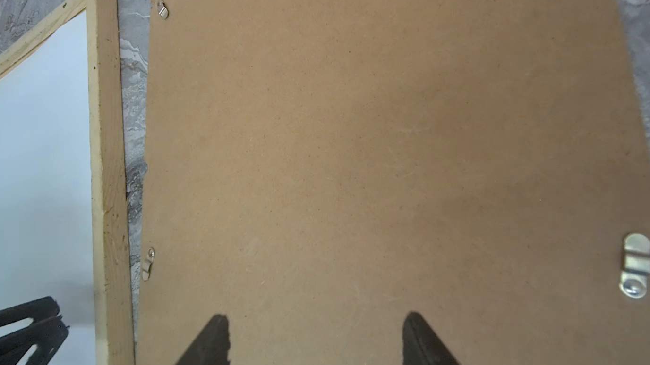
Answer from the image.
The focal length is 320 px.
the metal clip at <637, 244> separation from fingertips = 13.4 cm
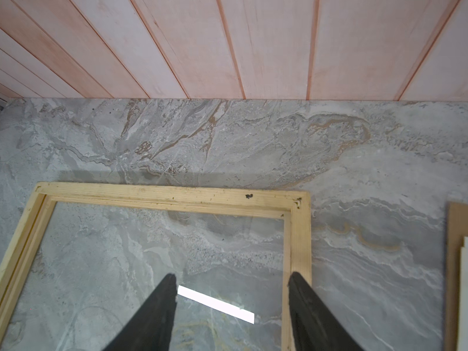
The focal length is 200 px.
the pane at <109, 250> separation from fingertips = 17.9 cm
